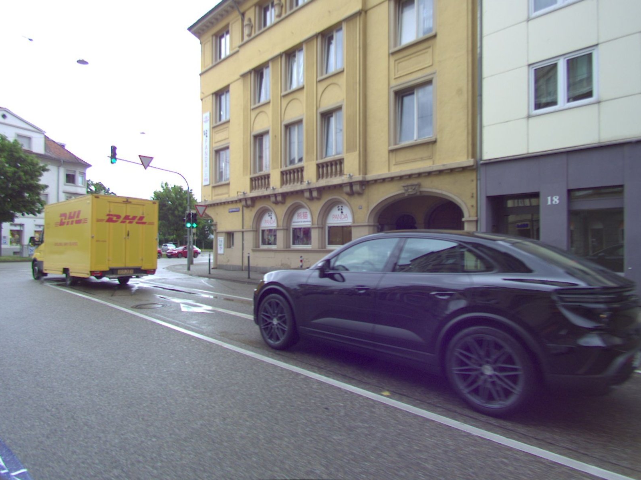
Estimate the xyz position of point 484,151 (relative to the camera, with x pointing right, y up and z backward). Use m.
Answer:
(4.71, 2.49, -11.70)

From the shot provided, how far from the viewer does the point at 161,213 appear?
42.3ft

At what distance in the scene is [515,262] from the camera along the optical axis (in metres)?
3.54

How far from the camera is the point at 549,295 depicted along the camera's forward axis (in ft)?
10.7

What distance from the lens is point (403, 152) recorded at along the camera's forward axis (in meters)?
13.6

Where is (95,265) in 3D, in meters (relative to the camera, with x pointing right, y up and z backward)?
(-6.52, -0.73, -11.30)

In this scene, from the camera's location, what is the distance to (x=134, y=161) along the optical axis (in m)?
19.2

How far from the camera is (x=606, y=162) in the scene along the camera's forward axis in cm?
970

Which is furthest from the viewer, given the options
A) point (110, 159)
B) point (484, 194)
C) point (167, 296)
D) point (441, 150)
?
point (110, 159)

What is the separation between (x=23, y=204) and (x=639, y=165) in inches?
1711

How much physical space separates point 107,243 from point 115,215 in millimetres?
842

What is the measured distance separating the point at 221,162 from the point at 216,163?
41 cm

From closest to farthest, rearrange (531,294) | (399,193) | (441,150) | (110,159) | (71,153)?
(531,294)
(441,150)
(399,193)
(110,159)
(71,153)

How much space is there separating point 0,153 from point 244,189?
2747 centimetres

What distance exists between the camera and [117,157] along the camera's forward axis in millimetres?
18729

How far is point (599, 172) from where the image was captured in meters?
9.79

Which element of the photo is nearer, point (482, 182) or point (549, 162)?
point (549, 162)

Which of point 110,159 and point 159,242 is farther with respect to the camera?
point 110,159

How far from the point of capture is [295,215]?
1798 cm

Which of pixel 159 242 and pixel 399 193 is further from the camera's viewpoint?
pixel 399 193

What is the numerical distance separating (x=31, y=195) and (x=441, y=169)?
1613 inches

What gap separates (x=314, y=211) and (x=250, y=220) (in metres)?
4.59

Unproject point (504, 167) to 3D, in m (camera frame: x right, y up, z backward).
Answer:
(5.11, 1.98, -11.34)
